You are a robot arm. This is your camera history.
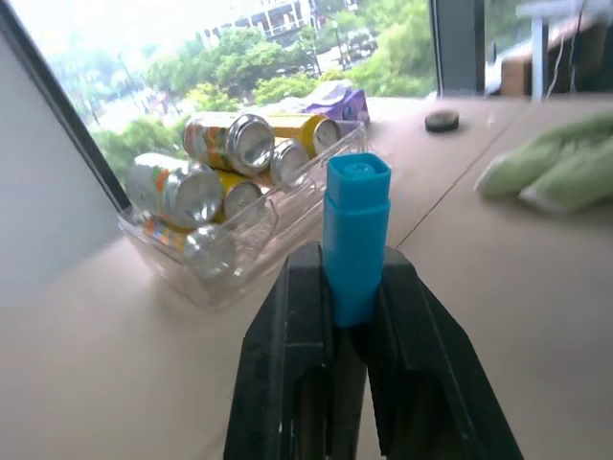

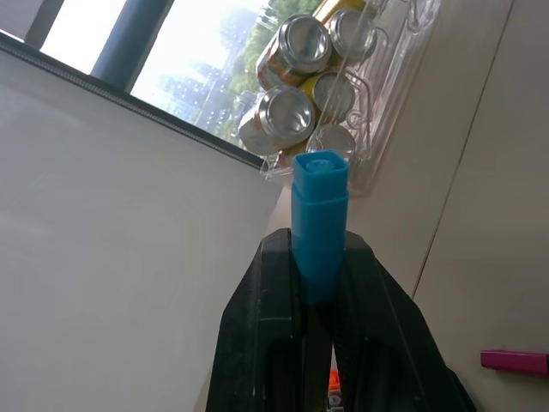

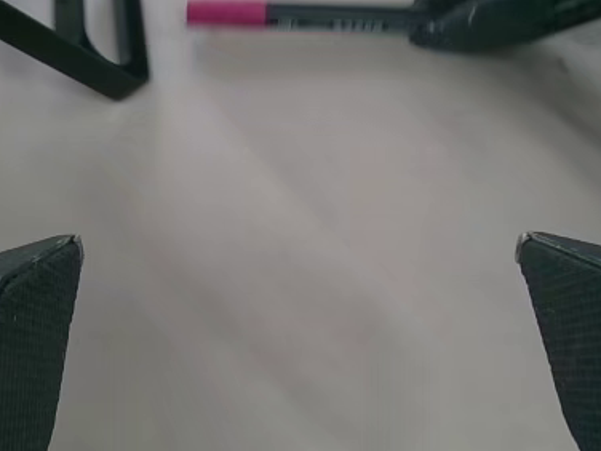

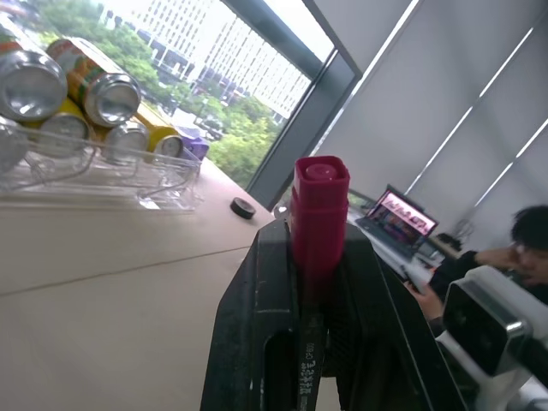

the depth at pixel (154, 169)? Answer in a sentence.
The depth is 423 mm.

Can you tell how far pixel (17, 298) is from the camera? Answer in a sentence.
Pixel (17, 298) sits about 231 mm away.

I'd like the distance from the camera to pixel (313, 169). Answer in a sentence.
Its depth is about 67 mm.

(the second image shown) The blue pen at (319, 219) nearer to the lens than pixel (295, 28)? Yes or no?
yes

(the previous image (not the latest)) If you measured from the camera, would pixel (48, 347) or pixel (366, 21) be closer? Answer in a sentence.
Pixel (48, 347) is closer.

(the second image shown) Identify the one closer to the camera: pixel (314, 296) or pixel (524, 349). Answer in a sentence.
I'd say pixel (314, 296).

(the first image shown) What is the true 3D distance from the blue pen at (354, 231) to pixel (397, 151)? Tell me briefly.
Best guess: 476 mm.

